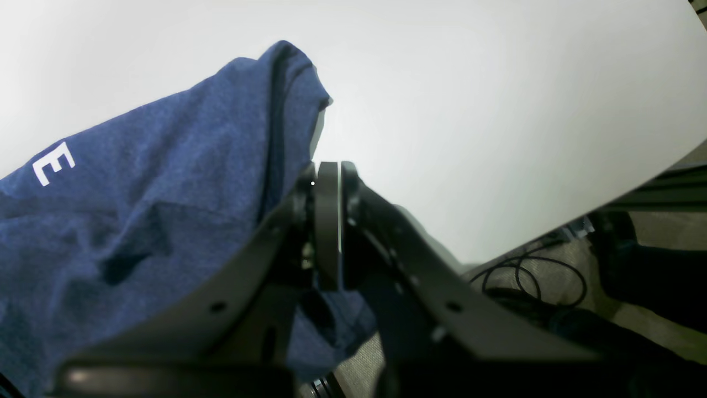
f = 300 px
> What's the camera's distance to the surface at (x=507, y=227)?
about 17.5 cm
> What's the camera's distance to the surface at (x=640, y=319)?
about 77.2 cm
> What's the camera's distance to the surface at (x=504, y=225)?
about 17.5 cm
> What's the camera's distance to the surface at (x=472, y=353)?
about 4.8 cm
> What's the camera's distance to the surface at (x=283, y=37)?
about 19.3 cm
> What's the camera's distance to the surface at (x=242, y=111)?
about 17.4 cm
